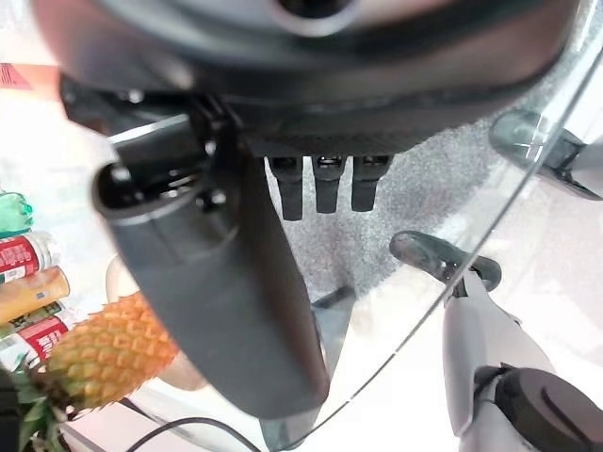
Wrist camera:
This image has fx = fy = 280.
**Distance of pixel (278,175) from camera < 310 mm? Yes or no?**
yes

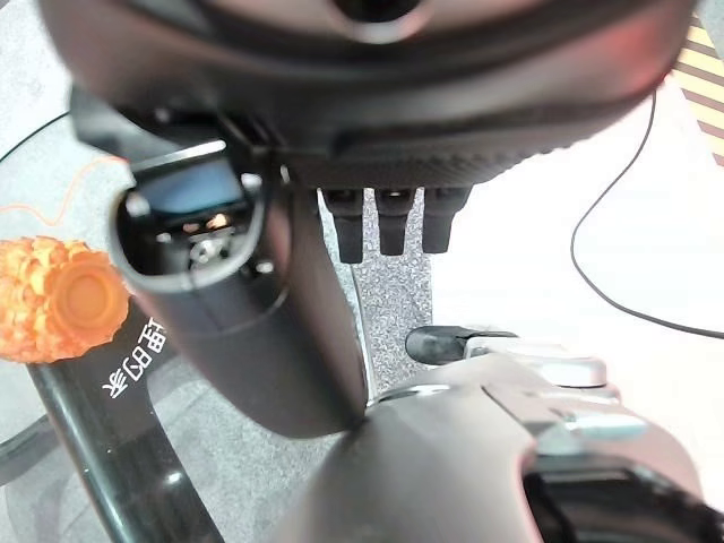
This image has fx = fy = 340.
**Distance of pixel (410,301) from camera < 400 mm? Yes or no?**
no

